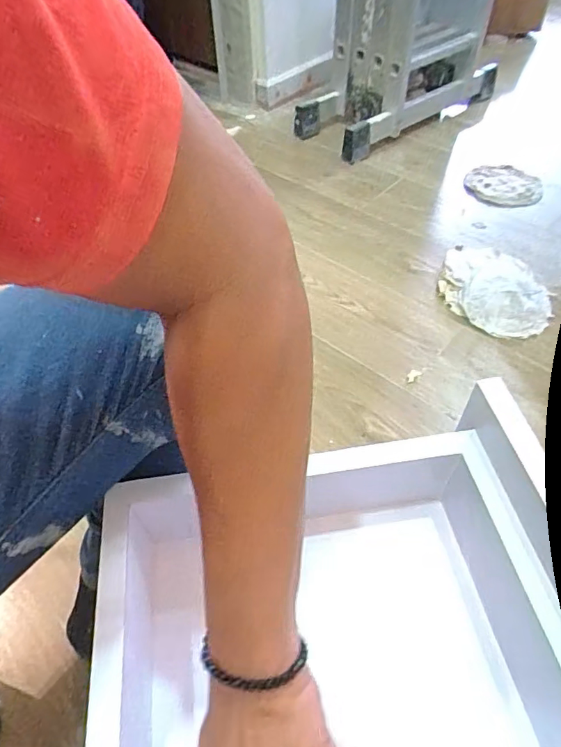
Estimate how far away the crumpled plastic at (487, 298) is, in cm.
98.2
